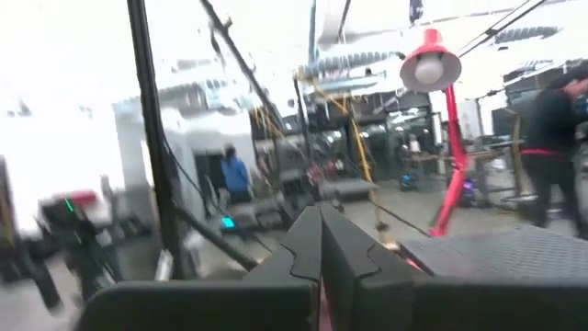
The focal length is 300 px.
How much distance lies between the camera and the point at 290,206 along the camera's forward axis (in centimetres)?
61.7

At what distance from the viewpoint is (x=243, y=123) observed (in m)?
4.79

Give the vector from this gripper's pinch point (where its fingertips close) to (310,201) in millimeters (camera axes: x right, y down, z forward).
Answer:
(30, 53, 520)

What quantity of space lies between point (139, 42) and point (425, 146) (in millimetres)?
5041

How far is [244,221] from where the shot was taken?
1287 mm

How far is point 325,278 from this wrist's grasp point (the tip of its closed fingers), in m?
0.03

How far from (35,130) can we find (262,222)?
4.22 meters

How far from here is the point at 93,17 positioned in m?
3.10

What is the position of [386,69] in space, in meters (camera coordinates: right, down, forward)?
(1.516, -1.575, 4.753)

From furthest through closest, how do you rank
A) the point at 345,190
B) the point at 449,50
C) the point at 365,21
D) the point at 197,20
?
the point at 365,21, the point at 197,20, the point at 345,190, the point at 449,50

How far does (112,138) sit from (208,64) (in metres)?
1.74

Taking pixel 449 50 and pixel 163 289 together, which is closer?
pixel 163 289

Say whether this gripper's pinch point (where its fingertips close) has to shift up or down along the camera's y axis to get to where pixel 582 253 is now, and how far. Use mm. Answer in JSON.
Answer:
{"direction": "down", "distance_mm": 85}

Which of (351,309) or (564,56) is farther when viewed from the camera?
(564,56)

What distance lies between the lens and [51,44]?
3.28m

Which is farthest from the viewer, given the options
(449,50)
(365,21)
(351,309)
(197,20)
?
(365,21)

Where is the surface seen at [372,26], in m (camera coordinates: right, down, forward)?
(1.126, -1.969, 4.121)

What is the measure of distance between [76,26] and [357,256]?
415.6 centimetres

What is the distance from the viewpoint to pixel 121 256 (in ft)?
2.87

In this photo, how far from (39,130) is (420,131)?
5.43 meters

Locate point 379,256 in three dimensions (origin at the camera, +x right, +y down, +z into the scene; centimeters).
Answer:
(2.0, 2.0, 6.8)

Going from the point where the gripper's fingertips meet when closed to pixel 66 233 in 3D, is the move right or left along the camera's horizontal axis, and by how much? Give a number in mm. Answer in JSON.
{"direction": "left", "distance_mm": 554}

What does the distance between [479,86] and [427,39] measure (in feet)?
15.34

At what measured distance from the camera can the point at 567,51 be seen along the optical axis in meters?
4.06

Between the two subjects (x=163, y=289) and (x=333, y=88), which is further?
(x=333, y=88)

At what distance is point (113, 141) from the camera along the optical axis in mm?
4023

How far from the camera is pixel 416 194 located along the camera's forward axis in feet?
16.95
